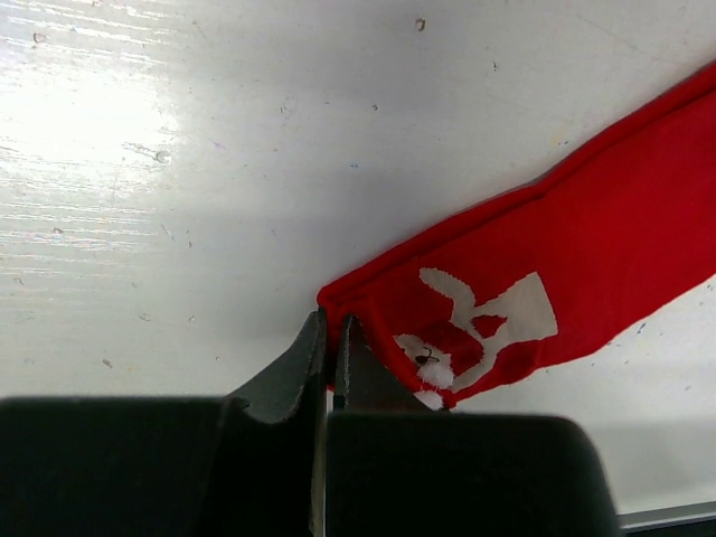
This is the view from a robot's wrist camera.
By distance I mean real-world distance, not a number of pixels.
A straight line from the point at [548, 465] to the point at [597, 476] would be 4 mm long.
Looking through the camera, the point at [597, 476] is about 32 mm away.
The range from the camera to the point at [214, 197] is 123 mm.
The z-distance from the camera to the point at [256, 224] is 131 mm.
Along the camera's viewing axis, the point at [548, 465] is 31 mm out.
Comparing how far the point at [138, 40] and the point at [479, 338] are from the camera, the nearer is the point at [138, 40].
Looking through the camera, the point at [651, 385] is about 228 mm away.
